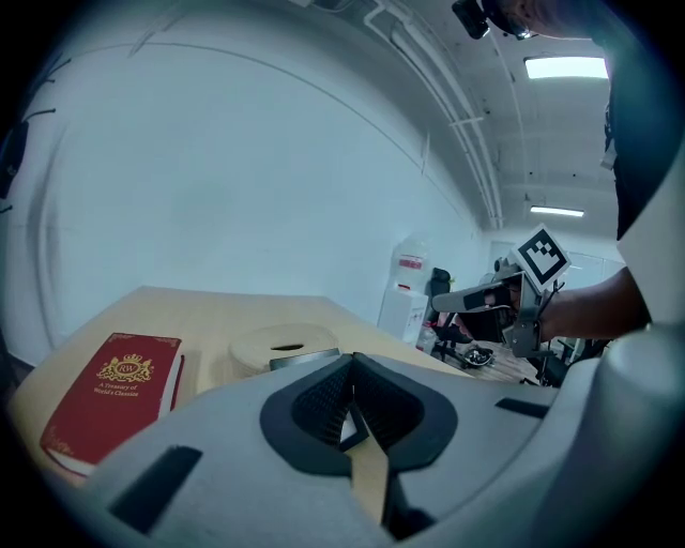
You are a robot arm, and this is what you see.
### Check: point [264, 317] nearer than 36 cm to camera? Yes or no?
no

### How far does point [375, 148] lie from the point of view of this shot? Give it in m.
1.067

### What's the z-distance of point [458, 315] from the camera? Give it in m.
0.226

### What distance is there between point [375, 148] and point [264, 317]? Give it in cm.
136.4

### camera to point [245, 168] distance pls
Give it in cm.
64.1

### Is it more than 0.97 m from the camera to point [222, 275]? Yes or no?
no

